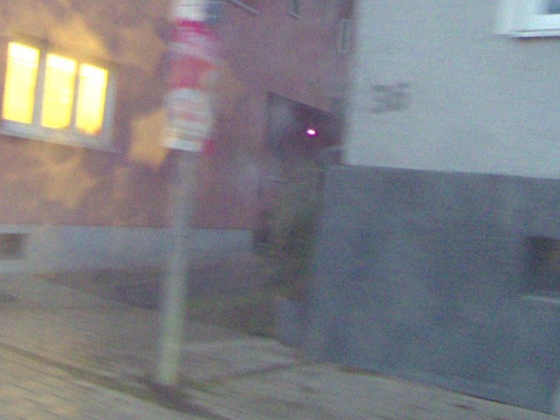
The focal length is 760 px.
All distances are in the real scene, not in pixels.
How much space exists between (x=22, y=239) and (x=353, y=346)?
18.8 feet

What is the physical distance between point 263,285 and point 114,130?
371 centimetres

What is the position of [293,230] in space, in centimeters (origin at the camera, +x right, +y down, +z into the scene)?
(12, 19, 798)

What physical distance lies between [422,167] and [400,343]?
140 cm

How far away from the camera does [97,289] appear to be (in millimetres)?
10512

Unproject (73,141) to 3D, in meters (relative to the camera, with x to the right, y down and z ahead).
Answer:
(-3.11, -1.00, 11.20)

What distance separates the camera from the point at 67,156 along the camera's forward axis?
11.0 meters

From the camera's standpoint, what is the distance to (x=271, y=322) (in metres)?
9.61

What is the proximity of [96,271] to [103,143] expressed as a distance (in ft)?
6.45

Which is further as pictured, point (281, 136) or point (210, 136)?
point (281, 136)

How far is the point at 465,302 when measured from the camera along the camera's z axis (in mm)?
6286

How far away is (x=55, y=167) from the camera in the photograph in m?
10.7

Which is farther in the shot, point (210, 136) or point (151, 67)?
point (151, 67)

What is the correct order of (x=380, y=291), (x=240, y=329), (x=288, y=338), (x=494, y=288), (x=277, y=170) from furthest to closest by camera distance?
(x=277, y=170)
(x=240, y=329)
(x=288, y=338)
(x=380, y=291)
(x=494, y=288)

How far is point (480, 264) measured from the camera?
20.5ft

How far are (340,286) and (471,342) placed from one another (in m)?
1.16

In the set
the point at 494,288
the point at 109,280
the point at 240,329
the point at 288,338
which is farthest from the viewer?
the point at 109,280

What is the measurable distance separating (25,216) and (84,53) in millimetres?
2592

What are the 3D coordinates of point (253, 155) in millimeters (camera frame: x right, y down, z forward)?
(-590, -1111, 16207)

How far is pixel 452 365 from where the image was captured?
630cm

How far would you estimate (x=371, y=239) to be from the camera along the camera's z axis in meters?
6.76

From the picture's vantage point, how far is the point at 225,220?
607 inches

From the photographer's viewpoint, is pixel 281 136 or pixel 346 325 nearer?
pixel 346 325
